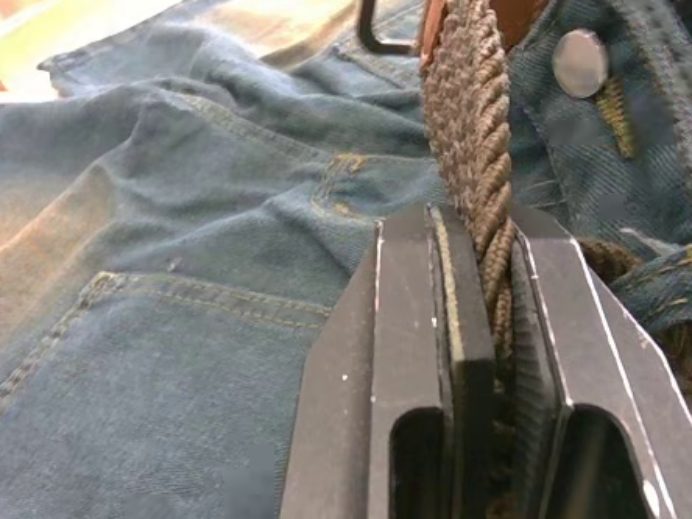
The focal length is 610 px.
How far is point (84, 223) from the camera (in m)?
0.291
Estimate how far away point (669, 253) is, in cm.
10.2
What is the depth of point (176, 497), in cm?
17.7
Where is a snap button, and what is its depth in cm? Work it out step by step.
Position in the image: (582, 55)
Edges: (580, 30), (580, 97)
Size in the image = 97 - 30 = 67 px
Real size ≈ 1.5 cm
Distance from the camera = focal length * real size / size in the image = 610 * 1.5 / 67 = 13.7 cm
